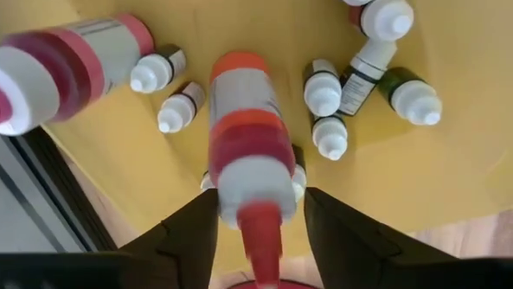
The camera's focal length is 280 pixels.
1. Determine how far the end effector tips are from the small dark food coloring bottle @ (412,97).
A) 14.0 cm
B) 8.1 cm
B
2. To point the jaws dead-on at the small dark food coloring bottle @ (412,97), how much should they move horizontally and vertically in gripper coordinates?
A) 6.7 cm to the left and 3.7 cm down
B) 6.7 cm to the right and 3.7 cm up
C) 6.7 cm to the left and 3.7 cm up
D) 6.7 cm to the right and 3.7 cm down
B
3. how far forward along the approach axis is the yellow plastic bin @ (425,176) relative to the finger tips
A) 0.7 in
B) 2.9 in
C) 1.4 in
B
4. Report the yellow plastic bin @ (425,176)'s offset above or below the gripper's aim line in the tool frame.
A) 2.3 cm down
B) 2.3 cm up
A
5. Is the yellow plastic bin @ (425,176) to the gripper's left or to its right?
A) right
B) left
A
